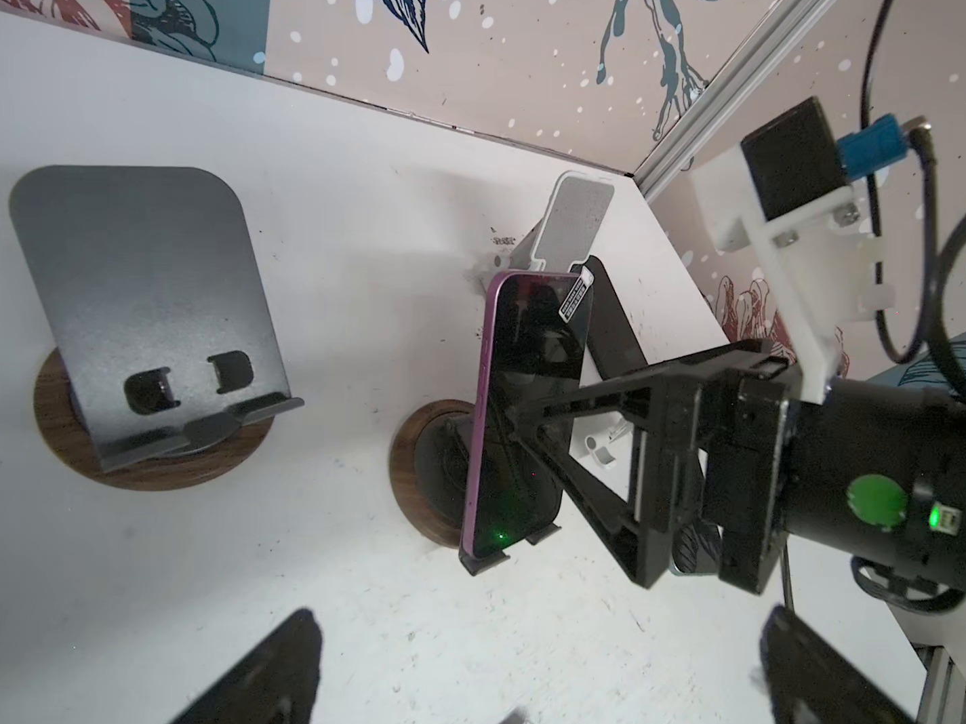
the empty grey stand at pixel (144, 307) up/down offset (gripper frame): 2.8 cm up
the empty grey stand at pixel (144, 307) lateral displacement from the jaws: 14.8 cm left
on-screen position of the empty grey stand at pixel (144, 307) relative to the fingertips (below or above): above
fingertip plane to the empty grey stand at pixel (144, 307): 10.5 cm
